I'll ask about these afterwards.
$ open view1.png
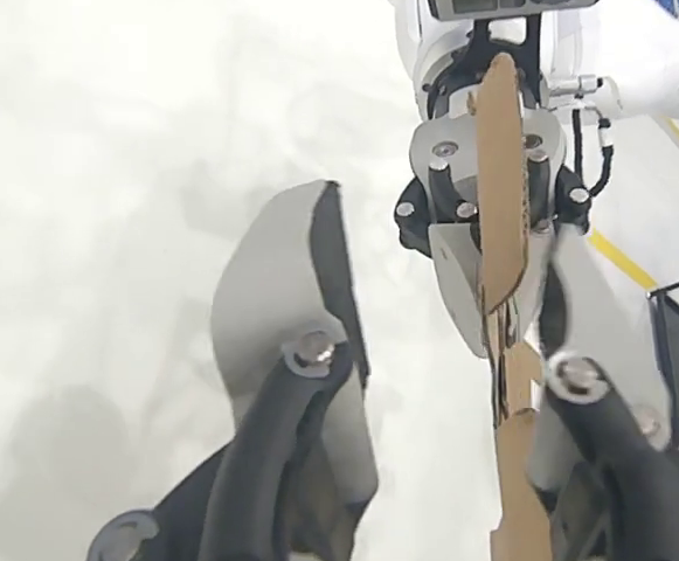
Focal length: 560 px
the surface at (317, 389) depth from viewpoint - 9 cm
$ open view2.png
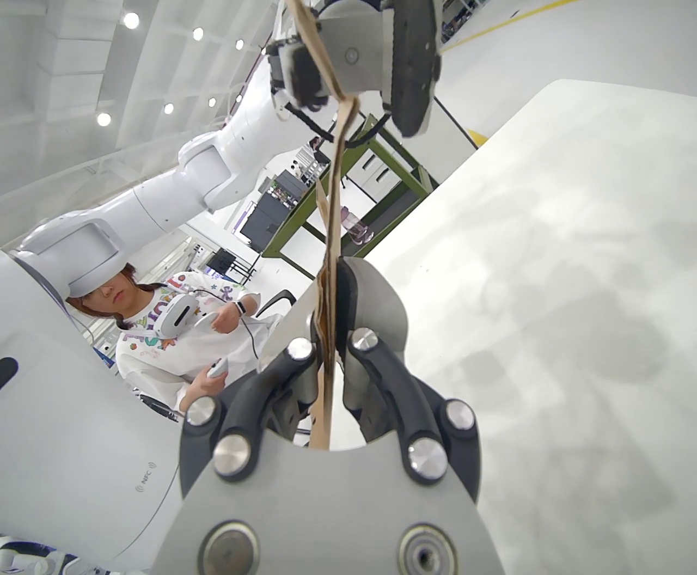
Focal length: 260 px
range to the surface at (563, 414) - 18 cm
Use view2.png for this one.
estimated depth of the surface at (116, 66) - 338 cm
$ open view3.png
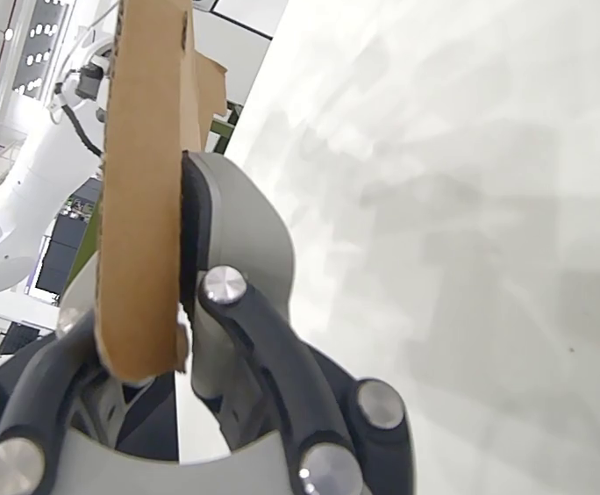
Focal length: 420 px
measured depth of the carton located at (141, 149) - 8 cm
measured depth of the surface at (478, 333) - 22 cm
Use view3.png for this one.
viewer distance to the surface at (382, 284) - 28 cm
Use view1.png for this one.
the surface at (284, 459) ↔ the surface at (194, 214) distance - 33 cm
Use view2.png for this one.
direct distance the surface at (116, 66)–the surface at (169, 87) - 87 cm
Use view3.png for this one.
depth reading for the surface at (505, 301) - 21 cm
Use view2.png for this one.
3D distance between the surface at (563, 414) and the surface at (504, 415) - 5 cm
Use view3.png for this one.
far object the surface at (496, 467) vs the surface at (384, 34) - the surface at (384, 34)
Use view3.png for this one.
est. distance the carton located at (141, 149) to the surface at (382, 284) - 22 cm
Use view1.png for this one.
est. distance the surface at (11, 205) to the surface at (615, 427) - 33 cm
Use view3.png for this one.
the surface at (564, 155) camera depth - 20 cm
